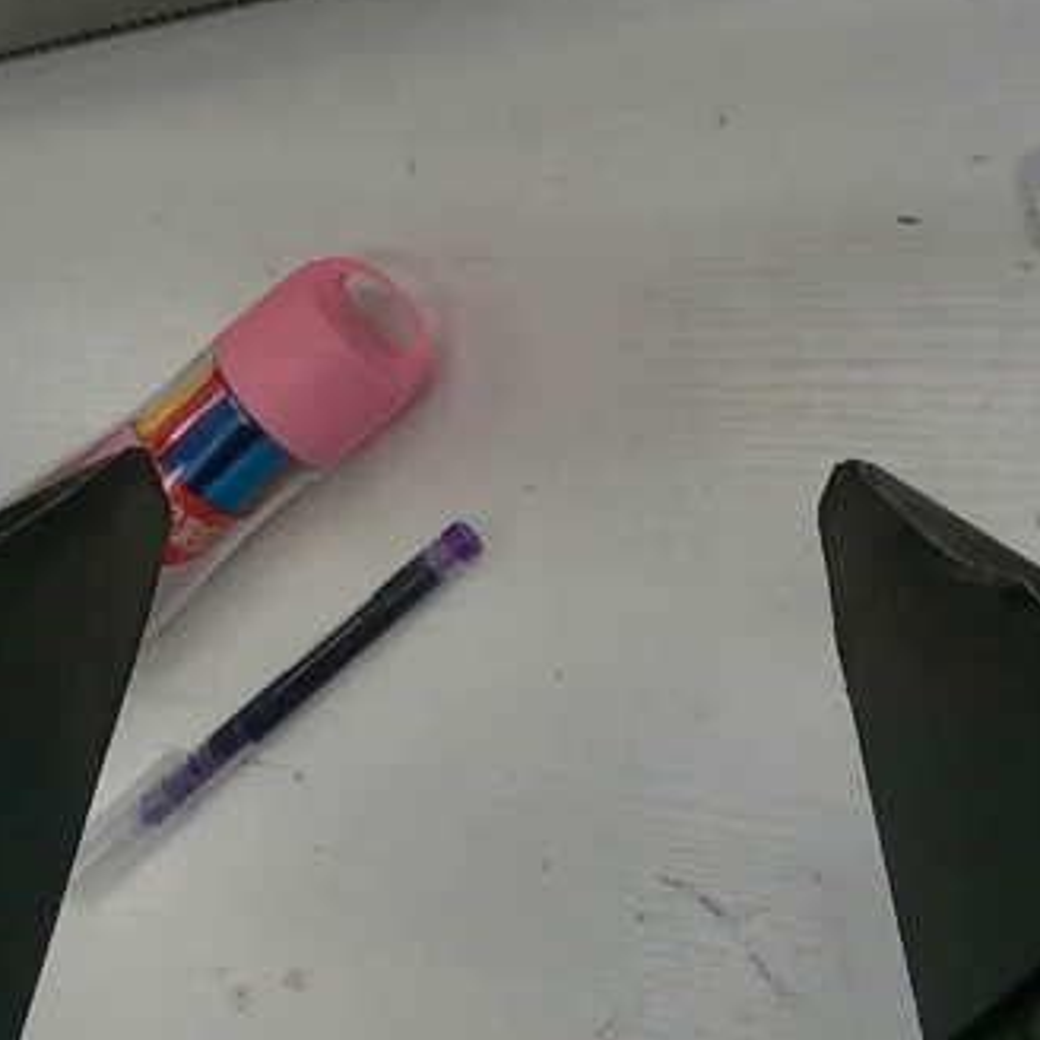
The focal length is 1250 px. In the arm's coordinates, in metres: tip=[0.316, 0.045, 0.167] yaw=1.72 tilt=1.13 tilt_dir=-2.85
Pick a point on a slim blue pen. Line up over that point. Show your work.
Slim blue pen: pixel (122, 832)
Going straight down, the gripper lands at: (708, 558)
Offset right in the picture ≈ -0.156 m
Offset up in the picture ≈ -0.070 m
Picture right, in the arm's axes = (cos(yaw), sin(yaw)) = (cos(1.72), sin(1.72)) = (-0.149, 0.989)
Picture up, in the arm's axes = (-sin(yaw), cos(yaw)) = (-0.989, -0.149)
Move = offset right · picture right + offset up · picture up = -0.156 · (-0.149, 0.989) + (-0.070) · (-0.989, -0.149) = (0.092, -0.144) m
Target = tip + move = (0.316, 0.045) + (0.092, -0.144) = (0.408, -0.099) m
Length of the move = √(0.092² + (-0.144)²) = 0.171 m
Lined up before the move (within 0.02 m)? 0.171 ≥ 0.02, so no
